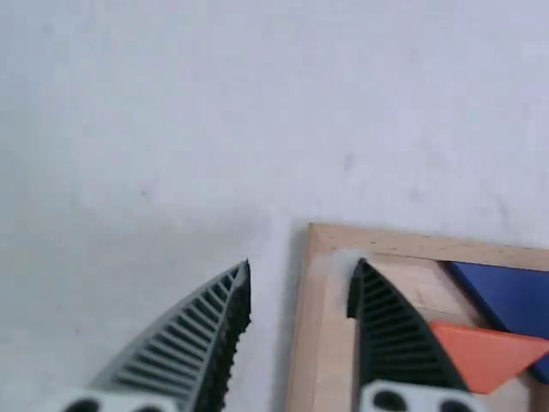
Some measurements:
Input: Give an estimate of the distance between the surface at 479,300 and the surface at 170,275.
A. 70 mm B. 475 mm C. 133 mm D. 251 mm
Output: C. 133 mm
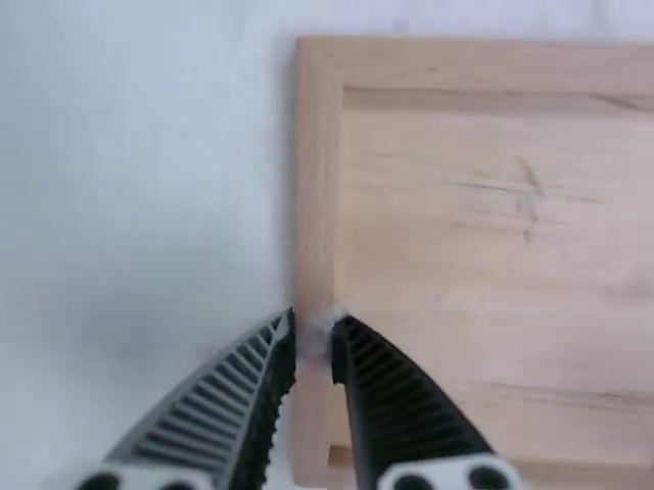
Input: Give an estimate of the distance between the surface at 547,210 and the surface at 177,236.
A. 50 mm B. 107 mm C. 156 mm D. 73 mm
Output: B. 107 mm
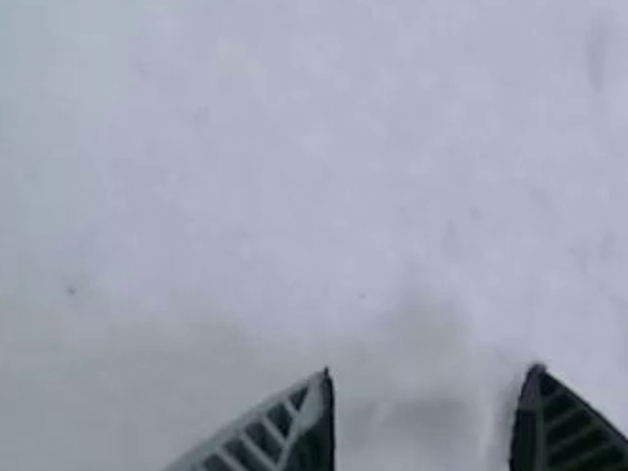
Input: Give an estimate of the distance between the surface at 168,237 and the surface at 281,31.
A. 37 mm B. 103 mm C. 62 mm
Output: A. 37 mm
